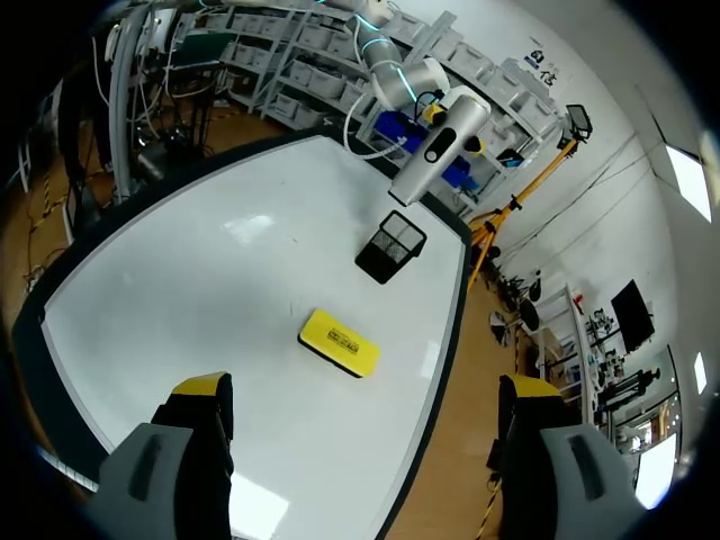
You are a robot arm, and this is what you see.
[request] The spot at pixel <424, 429> to the holder seen at <390, 249>, how far in mm? No need to be exact. Answer in a sentence.
[reply] It comes to 300 mm.
[request] ok so the holder seen at <390, 249> and the eraser seen at <339, 343>, which one is further away from the camera in this shot
Tell me briefly.
[reply] Farther: the holder
[request] Checking: how far is the spot at pixel <389, 118> from the spot at pixel <368, 122> in mm? No need to be exact. Tell me briefly.
[reply] Roughly 212 mm in a straight line.
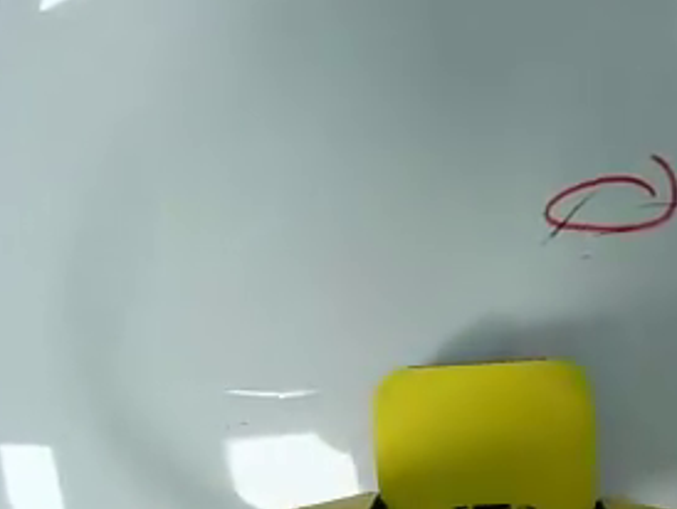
[request] The whiteboard seen at <302, 171> to the spot at pixel <581, 334>, how far in mm? No need to be exact. Answer in a sentence.
[reply] It comes to 103 mm.
[request] ok so the spot at pixel <581, 334> and the whiteboard seen at <302, 171>, which one is further away from the camera in this shot
Tell me briefly.
[reply] Farther: the whiteboard seen at <302, 171>
[request] Checking: how far is the spot at pixel <641, 418> from the spot at pixel <228, 381> in mm? No need to be exact. Tell me briefly.
[reply] Roughly 130 mm in a straight line.
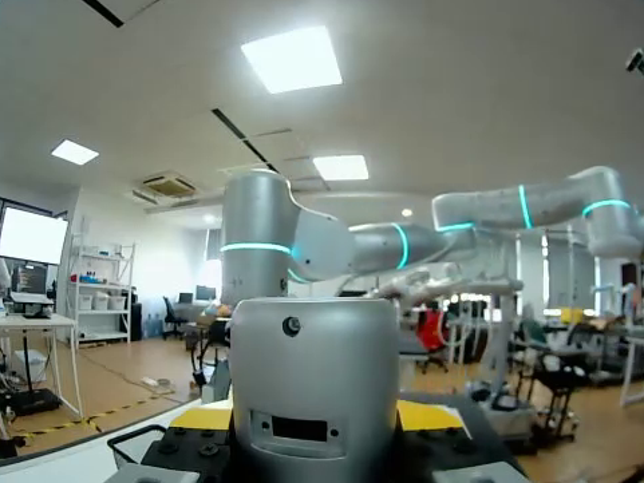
[request] The spot at pixel <498, 149> to the probe seen at <315, 459>, how far in mm? No need to be exact. Answer in a sentence.
[reply] It comes to 3278 mm.
[request] ok so the probe seen at <315, 459> and the spot at pixel <450, 166>, which one is further away from the camera in this shot
Tell me briefly.
[reply] Farther: the spot at pixel <450, 166>
[request] Checking: how far is the spot at pixel <224, 130> from the spot at pixel <188, 135> in mm? No need to be exact. Tell me briefly.
[reply] Roughly 431 mm in a straight line.
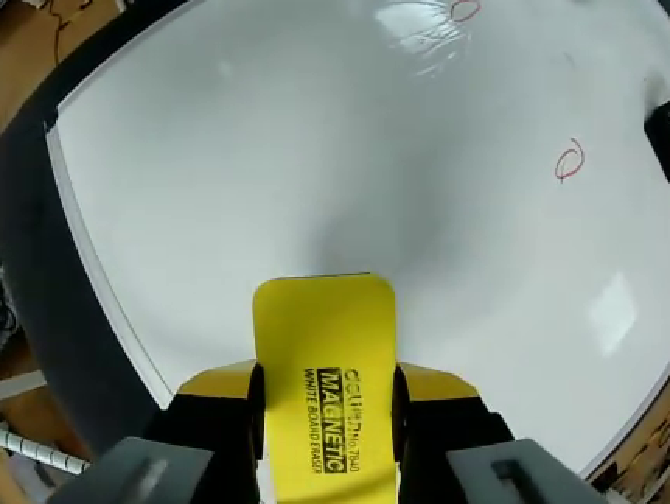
[request] The spot at pixel <439, 207> to the yellow eraser seen at <321, 375>, how far in mm? No need to be exact. Answer in a sentence.
[reply] It comes to 143 mm.
[request] ok so the yellow eraser seen at <321, 375> and the spot at pixel <439, 207>, which one is further away from the camera in this shot
Tell me briefly.
[reply] Farther: the spot at pixel <439, 207>
[request] Checking: how far is the spot at pixel <593, 361> from the spot at pixel <123, 64> in mm? No need to be exact. Tell me briefly.
[reply] Roughly 478 mm in a straight line.
